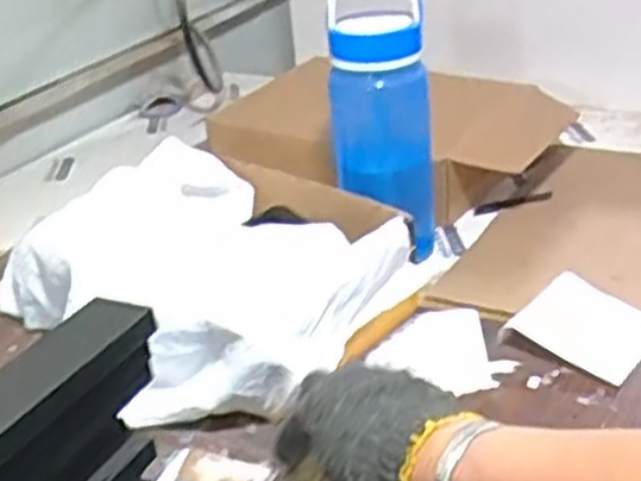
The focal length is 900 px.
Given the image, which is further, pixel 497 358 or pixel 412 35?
pixel 412 35

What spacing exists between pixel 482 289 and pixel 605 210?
21.5cm

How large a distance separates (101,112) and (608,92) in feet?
2.740

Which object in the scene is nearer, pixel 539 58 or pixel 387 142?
pixel 387 142

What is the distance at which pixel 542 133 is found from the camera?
128.5 centimetres

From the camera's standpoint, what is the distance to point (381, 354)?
81.0cm

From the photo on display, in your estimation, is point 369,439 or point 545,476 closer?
point 545,476

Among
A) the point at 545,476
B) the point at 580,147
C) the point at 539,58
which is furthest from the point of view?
the point at 539,58

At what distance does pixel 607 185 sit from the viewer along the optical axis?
1126 mm

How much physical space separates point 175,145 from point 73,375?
0.532 metres

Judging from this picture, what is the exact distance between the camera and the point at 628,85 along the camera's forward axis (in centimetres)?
146.9

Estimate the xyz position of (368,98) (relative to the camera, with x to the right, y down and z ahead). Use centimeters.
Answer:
(4.9, -14.5, 91.4)

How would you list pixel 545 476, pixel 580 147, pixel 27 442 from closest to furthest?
pixel 545 476 → pixel 27 442 → pixel 580 147

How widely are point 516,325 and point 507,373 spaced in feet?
0.146

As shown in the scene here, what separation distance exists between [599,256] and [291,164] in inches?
14.80

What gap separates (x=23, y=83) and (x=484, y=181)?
0.739 metres

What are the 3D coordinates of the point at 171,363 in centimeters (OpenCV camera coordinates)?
(-12.2, 10.1, 74.3)

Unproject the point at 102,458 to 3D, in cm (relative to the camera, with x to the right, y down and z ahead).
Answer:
(-12.0, 12.1, 49.9)

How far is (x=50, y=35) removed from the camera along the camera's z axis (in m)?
1.387

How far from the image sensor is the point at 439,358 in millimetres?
797

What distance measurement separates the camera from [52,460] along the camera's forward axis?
0.473 m

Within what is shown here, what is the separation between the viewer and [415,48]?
2.922 ft

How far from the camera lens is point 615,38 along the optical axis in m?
1.391
